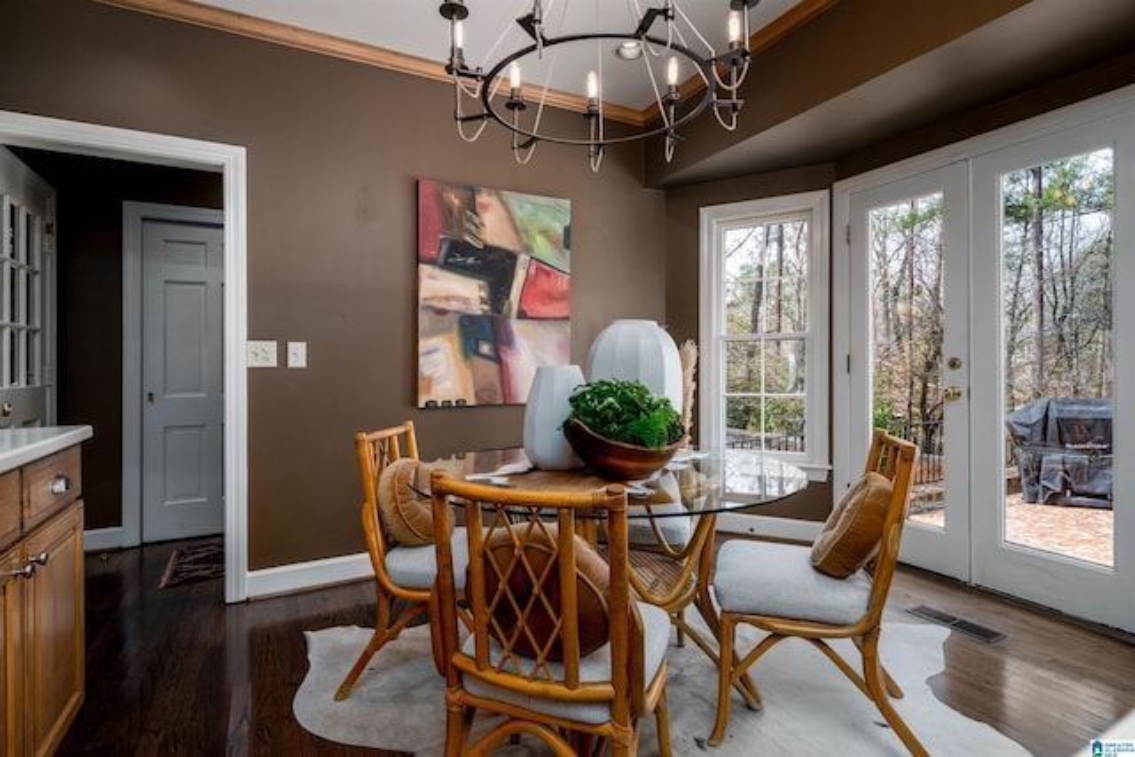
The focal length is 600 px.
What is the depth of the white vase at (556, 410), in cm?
190.2
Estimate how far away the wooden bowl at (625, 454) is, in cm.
173.3
